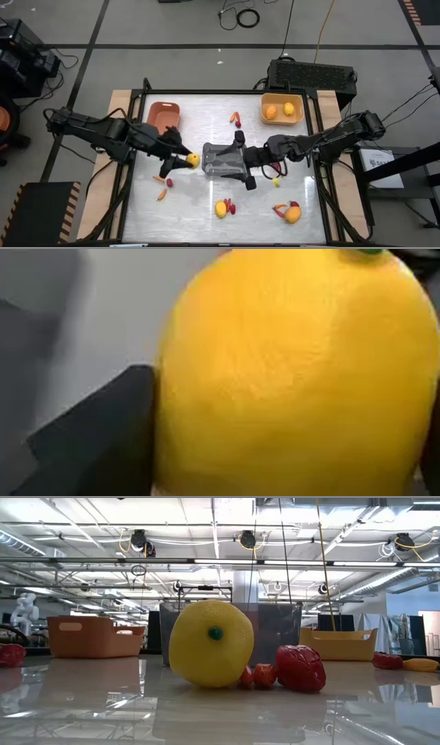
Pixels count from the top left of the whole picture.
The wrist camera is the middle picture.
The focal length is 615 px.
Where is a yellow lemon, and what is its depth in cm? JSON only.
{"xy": [297, 401], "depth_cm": 8.5}
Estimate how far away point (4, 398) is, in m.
0.39
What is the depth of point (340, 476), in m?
0.09
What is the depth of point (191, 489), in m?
0.09
